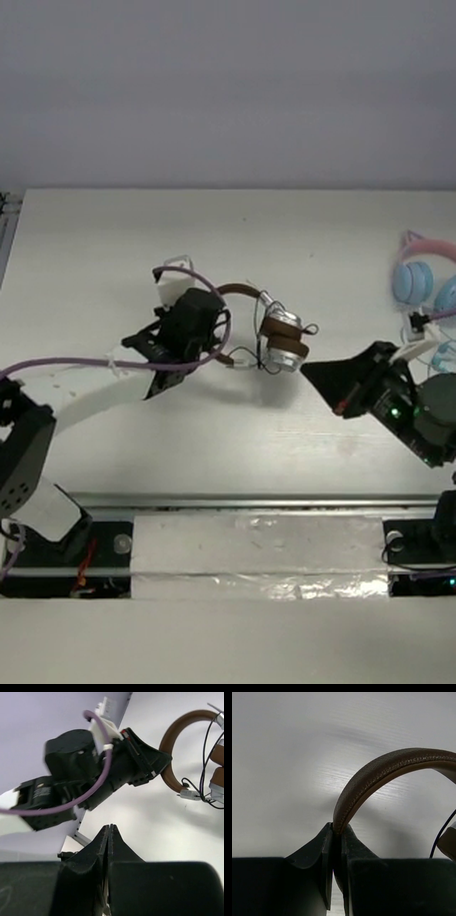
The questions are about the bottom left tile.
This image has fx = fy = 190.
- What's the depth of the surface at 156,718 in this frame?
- 60.8 centimeters
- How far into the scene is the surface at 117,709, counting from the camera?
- 84.3 centimeters
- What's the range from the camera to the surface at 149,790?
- 52.4 centimeters
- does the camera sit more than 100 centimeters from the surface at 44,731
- No
